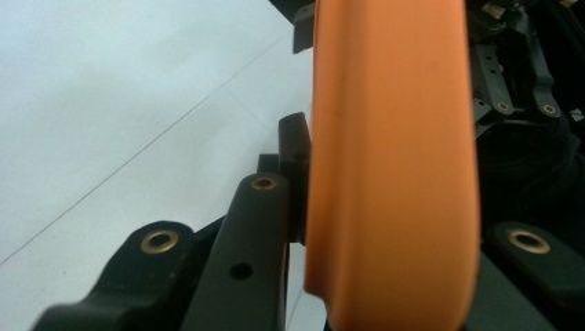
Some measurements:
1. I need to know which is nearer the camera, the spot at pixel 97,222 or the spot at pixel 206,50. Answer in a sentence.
That would be the spot at pixel 97,222.
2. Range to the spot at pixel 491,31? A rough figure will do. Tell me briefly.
Approximately 168mm.
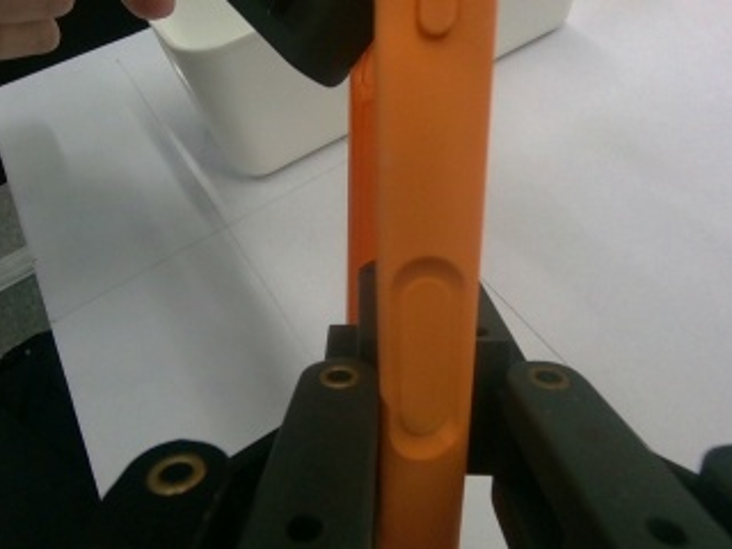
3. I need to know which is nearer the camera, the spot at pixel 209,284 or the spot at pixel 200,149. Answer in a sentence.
That would be the spot at pixel 209,284.
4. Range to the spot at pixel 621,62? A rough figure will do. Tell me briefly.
Approximately 330mm.
